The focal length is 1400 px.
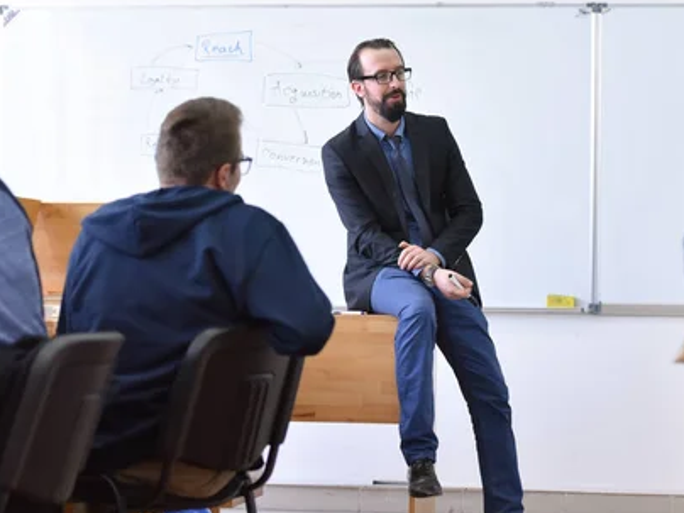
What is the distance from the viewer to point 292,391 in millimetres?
2881

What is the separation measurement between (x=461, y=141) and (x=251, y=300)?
297 cm

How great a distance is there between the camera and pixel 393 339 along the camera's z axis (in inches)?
169

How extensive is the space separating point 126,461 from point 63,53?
3.53 metres

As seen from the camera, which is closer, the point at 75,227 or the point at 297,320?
the point at 297,320

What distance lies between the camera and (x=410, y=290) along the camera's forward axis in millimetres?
4287

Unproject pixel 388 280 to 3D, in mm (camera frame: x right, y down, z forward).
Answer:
(145, 74, 4352)

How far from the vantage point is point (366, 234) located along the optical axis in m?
4.43

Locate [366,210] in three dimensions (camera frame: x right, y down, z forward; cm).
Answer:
(8, -15, 449)

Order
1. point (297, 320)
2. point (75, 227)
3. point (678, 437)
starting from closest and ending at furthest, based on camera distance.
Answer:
point (297, 320) < point (75, 227) < point (678, 437)

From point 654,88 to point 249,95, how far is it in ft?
5.38

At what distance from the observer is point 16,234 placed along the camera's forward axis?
258 cm

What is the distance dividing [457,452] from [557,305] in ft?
2.37

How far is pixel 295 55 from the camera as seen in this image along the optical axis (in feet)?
18.8

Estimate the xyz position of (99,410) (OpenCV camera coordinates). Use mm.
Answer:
(-421, 267, 2451)

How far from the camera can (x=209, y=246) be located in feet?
9.21

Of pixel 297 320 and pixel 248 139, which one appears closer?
pixel 297 320

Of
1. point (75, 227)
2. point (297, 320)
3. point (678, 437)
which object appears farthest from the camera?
point (678, 437)

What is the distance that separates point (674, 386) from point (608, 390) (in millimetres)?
259

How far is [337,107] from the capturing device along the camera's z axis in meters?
5.70

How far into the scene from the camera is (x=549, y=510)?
18.1ft

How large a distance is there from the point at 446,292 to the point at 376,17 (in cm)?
179
